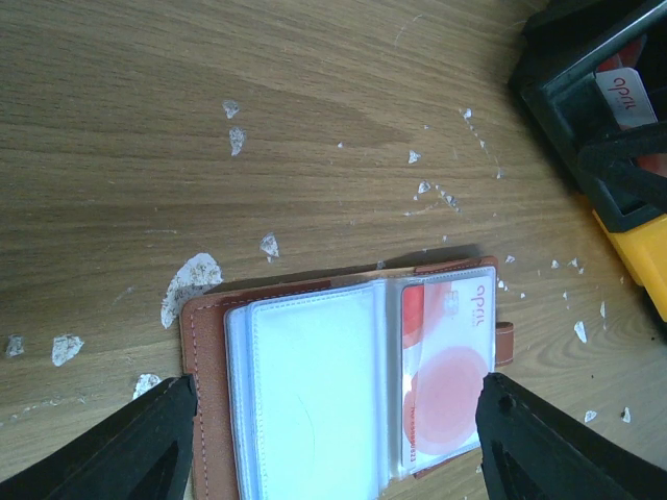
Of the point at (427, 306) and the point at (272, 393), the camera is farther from the point at (427, 306).
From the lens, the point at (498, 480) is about 8.4 centimetres away.
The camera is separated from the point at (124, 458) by 6.6 centimetres.
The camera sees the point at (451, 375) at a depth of 19.3 centimetres.
